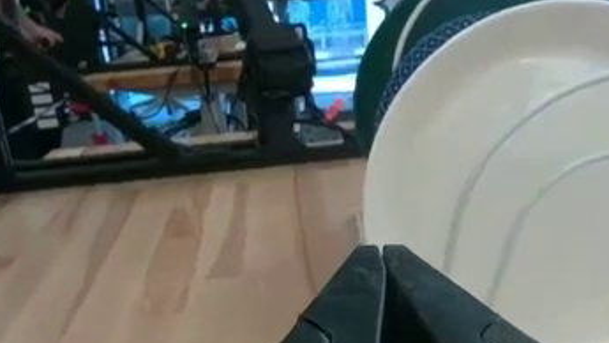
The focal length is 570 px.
How far are the surface at (228,303) and the surface at (285,75) from each other?
roughly 343 millimetres

Please tell me whether the surface at (256,0) or the surface at (283,244) is farther from the camera.
the surface at (256,0)

What's the distance from my viewpoint to the surface at (285,75)?
roughly 716 millimetres

What is the distance between the surface at (249,30) and the surface at (256,0), measured point to point?
roughly 46 millimetres

